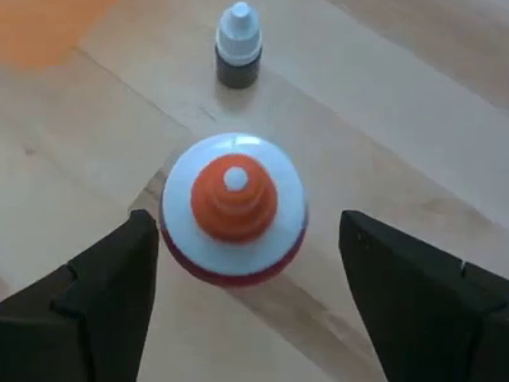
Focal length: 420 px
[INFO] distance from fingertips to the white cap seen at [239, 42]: 7.1 cm
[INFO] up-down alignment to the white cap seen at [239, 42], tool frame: 4.1 cm up
